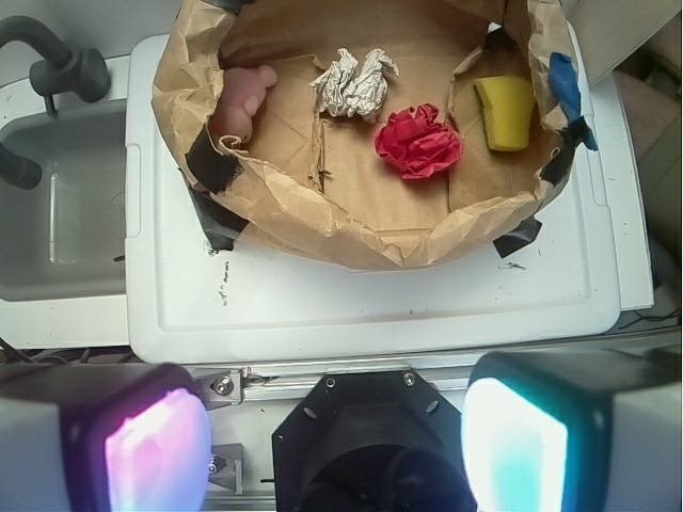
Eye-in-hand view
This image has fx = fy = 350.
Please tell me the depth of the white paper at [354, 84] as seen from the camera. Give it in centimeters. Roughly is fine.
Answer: About 26cm from the camera.
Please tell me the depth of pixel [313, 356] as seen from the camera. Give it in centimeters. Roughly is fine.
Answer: About 28cm from the camera.
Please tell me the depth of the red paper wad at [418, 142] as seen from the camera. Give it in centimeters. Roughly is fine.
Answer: About 25cm from the camera.
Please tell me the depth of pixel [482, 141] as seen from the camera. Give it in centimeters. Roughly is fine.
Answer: About 29cm from the camera.
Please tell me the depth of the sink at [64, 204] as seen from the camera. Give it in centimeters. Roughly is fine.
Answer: About 37cm from the camera.
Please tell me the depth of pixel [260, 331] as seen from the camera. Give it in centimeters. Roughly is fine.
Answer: About 28cm from the camera.
